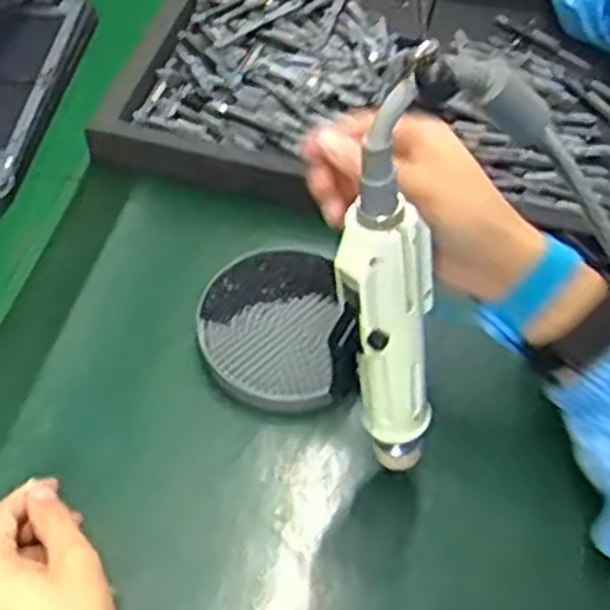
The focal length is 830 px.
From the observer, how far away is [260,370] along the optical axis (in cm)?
51.9

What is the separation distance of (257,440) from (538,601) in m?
0.171

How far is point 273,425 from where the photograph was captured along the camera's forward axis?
19.94 inches

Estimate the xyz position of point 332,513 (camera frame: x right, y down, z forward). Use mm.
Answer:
(14, 114, 476)

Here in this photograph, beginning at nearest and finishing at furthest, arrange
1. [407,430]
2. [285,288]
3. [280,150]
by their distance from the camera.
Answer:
1. [407,430]
2. [285,288]
3. [280,150]

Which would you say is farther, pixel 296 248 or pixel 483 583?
pixel 296 248

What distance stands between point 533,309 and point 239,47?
36.6 cm

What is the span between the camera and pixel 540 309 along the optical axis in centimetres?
43.3

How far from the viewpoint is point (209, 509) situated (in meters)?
0.477

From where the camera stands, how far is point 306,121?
0.634m

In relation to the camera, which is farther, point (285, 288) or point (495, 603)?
point (285, 288)

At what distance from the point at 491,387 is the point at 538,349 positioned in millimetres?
99

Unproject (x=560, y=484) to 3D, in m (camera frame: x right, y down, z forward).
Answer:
(0.150, 0.104, 0.515)

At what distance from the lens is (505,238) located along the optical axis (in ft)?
1.382

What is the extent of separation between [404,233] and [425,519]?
0.204 metres

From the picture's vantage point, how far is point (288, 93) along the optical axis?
649 millimetres

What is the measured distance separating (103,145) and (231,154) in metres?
0.101

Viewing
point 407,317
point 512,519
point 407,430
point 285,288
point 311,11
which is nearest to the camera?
point 407,317

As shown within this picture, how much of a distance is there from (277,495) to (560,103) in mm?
380

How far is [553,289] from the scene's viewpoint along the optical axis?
42.5 centimetres

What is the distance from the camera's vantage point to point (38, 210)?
24.02 inches

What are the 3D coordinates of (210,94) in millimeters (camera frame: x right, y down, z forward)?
(-75, -167, 642)

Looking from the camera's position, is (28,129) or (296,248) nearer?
(296,248)
